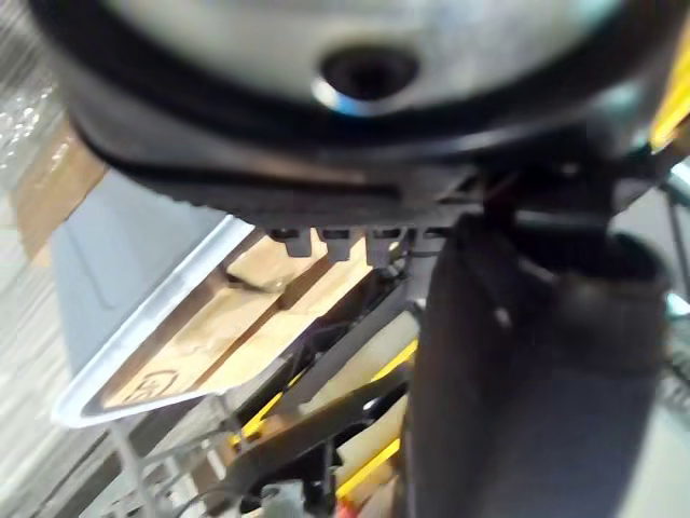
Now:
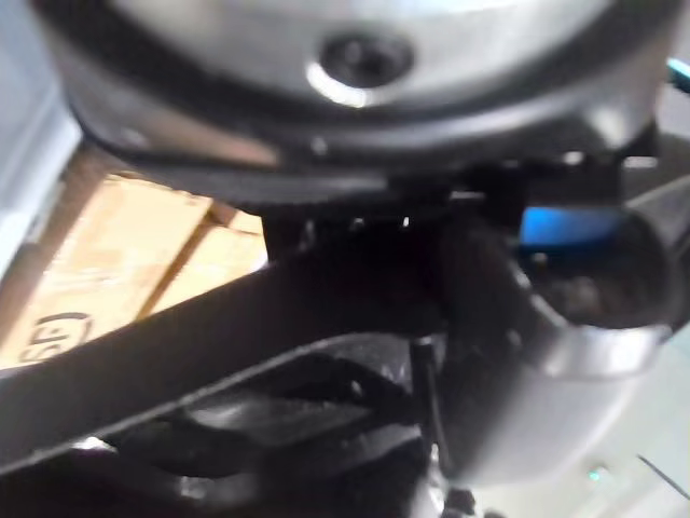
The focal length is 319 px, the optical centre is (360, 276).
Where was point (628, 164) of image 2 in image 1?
on the gripper
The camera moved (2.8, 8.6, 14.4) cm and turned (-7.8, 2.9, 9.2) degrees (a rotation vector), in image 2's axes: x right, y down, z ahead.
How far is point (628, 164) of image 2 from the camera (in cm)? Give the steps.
Match in image 1: it moves with the camera, so can't triangulate
Depth ~ 4.7 cm
